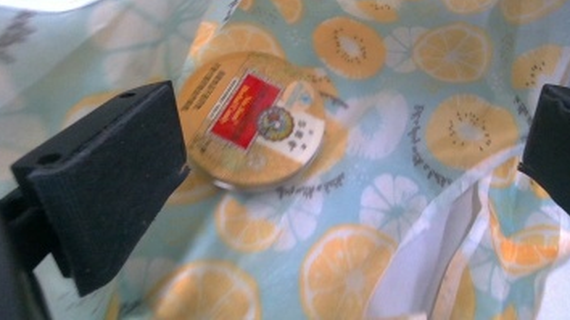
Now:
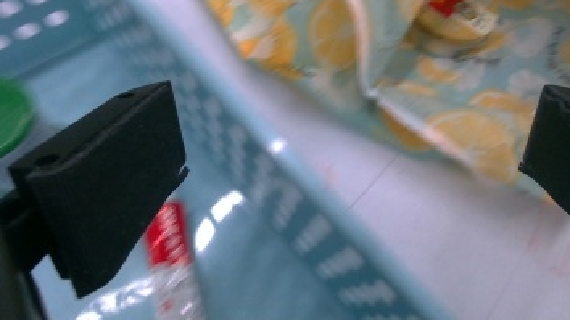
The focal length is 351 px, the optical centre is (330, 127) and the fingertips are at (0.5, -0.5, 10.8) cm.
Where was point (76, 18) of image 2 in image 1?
out of view
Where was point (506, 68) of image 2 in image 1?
[355, 183]
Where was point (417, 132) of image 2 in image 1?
out of view
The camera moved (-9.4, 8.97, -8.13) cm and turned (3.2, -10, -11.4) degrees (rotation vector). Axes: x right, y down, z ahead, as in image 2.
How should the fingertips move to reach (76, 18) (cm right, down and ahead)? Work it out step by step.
Match in image 1: out of view, so can't triangulate
Estimated depth: about 19.6 cm
Right of the camera: about -14.3 cm
Down from the camera: about -6.2 cm
From the fingertips = (right, down, depth) - fingertips = (-14.3, -6.2, 19.6) - (0.5, -0.5, 10.8) = (-14.8, -5.7, 8.8) cm
Between the fingers? no
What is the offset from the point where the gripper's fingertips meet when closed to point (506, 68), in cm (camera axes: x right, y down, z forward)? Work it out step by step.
Match in image 1: (355, 183)
Lens distortion: small
With the camera's turn undone = (355, 183) rotated by (-3.2, 10, 11.4) degrees = (404, 215)
Parallax in y = 215 - 68 = 147 px
Pixels from centre = 215 - 127 = 88 px
Depth = (focal length * move down - pixels from centre * move ahead) / parallax = (351 * 8.97 - 88 * (-8.13)) / 147 = (3148.47 - (-715.44)) / 147 = 3863.91 / 147 = 26.3 cm
Right of the camera = (x - centre x) * depth / focal length = (506 - 330) * 26.3 / 351 = 13.2 cm
Down from the camera = (y - centre y) * depth / focal length = (68 - 127) * 26.3 / 351 = -4.4 cm
From the fingertips = (right, down, depth) - fingertips = (13.2, -4.4, 26.3) - (0.5, -0.5, 10.8) = (12.7, -3.9, 15.5) cm
Between the fingers? no
